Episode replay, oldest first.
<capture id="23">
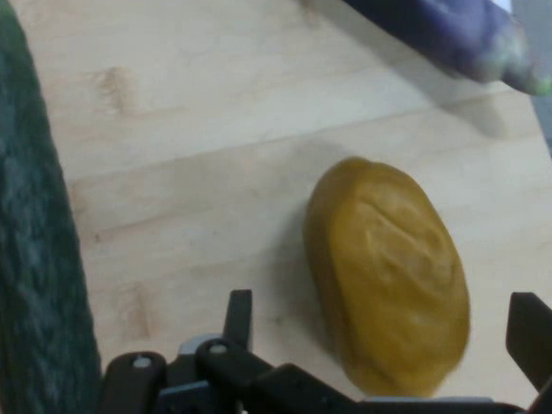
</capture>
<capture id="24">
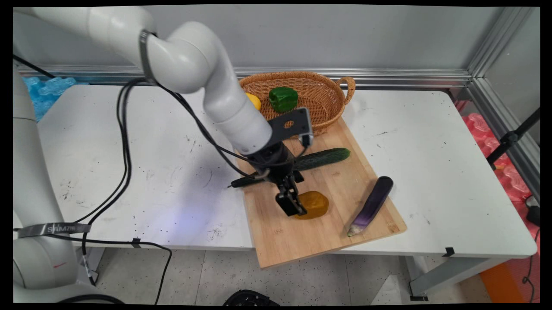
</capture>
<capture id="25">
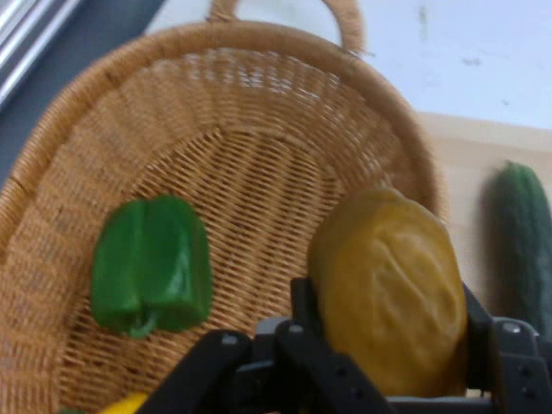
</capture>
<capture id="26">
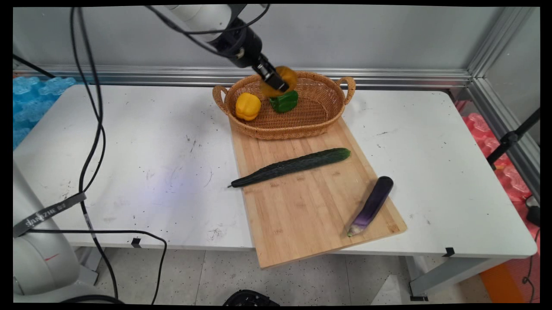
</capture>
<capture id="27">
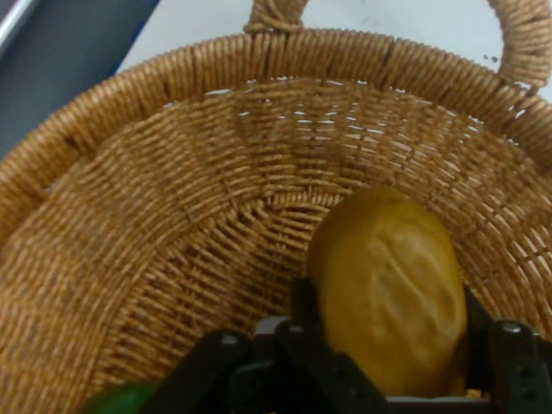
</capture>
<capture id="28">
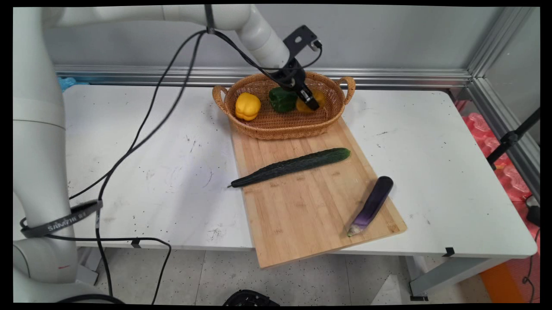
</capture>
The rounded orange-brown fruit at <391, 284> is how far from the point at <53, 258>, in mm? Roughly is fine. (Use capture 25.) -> 290
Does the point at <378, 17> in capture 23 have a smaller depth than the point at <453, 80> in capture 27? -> No.
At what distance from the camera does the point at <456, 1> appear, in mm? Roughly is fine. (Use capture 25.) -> 512
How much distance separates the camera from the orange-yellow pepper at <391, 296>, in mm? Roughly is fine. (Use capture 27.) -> 147
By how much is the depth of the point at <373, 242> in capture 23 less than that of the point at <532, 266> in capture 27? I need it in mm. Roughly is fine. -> 38
